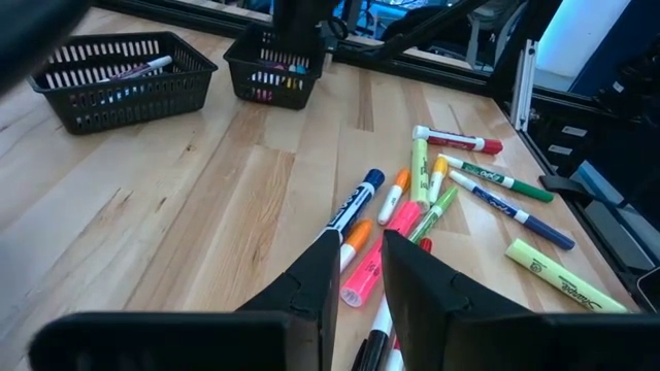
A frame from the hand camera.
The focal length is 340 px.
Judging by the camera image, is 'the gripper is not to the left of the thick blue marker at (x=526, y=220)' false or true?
false

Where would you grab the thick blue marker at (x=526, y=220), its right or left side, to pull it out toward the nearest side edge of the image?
right

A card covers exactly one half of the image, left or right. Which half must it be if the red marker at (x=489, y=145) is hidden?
right

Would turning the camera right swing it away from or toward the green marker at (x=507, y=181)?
toward

